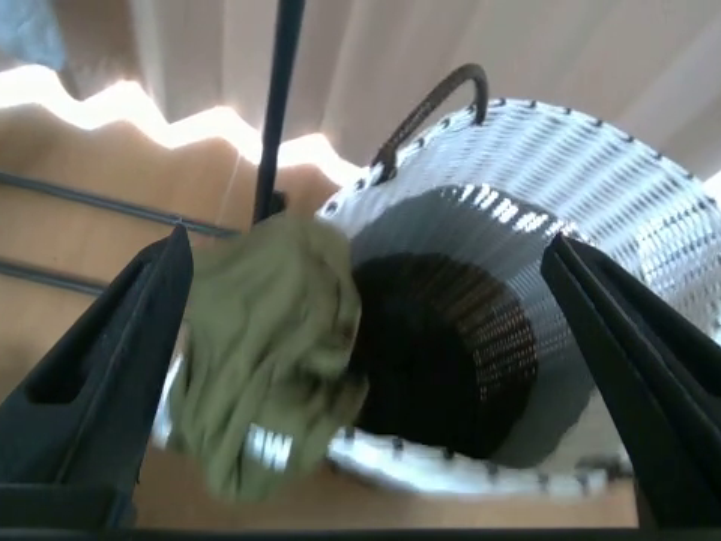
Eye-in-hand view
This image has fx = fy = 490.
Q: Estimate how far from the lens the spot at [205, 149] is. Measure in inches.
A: Estimated at 36.9 inches.
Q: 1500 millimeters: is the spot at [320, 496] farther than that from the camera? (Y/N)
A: N
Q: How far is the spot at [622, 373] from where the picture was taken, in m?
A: It's about 0.113 meters away.
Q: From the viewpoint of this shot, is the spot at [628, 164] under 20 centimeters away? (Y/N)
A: N
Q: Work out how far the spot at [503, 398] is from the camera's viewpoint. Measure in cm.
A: 75.9 centimeters, roughly.
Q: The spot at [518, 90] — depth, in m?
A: It's 0.853 meters away.
